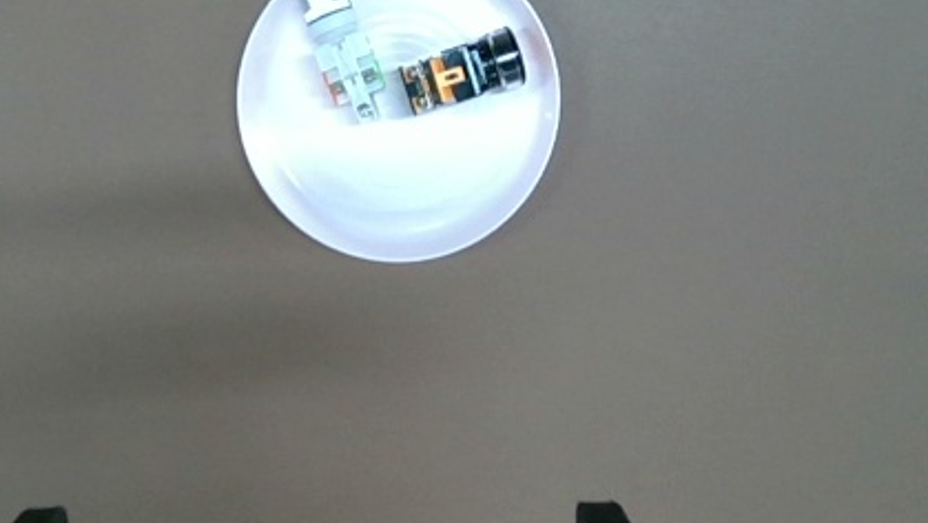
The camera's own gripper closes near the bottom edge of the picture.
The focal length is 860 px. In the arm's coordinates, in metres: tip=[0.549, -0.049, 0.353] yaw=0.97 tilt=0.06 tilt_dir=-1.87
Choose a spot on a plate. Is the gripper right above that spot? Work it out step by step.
Plate: pixel (406, 187)
Spot straight below the gripper: (390, 227)
Gap right in the image: about 0.010 m
Gap up in the image: about 0.024 m
Image right, in the arm's axes = (cos(yaw), sin(yaw)) = (cos(0.97), sin(0.97)) = (0.565, 0.825)
Image up, in the arm's axes = (-sin(yaw), cos(yaw)) = (-0.825, 0.565)
Move = gap right * image right + gap up * image up = 0.010 * (0.565, 0.825) + 0.024 * (-0.825, 0.565) = (-0.014, 0.022) m
Target = tip + move = (0.549, -0.049) + (-0.014, 0.022) = (0.535, -0.027) m
Length of the move = sqrt((-0.014)^2 + 0.022^2) = 0.026 m
Lined up (within 0.02 m)? 0.026 >= 0.02, so no
